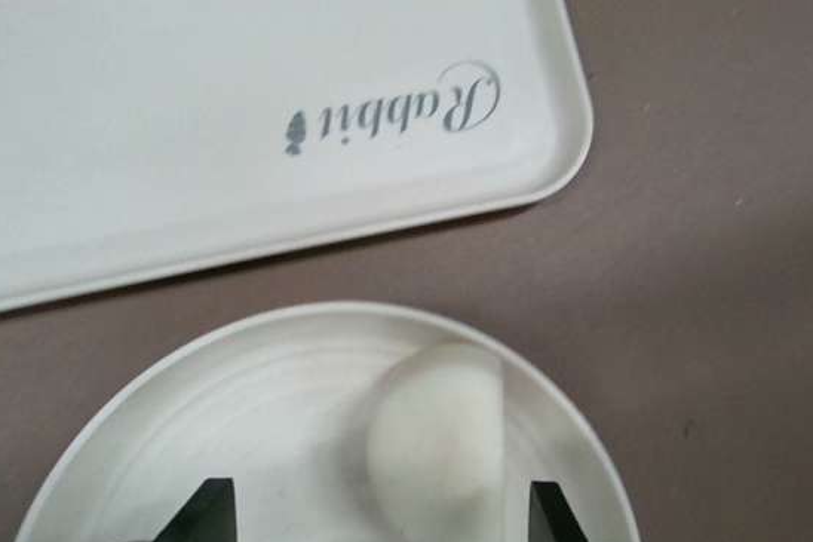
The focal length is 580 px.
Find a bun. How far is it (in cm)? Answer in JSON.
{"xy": [442, 447], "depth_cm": 17.8}
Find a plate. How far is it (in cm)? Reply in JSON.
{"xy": [236, 432], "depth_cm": 19.3}
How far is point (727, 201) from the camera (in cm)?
23.4
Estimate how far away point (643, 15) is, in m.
0.236
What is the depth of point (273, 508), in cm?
19.6
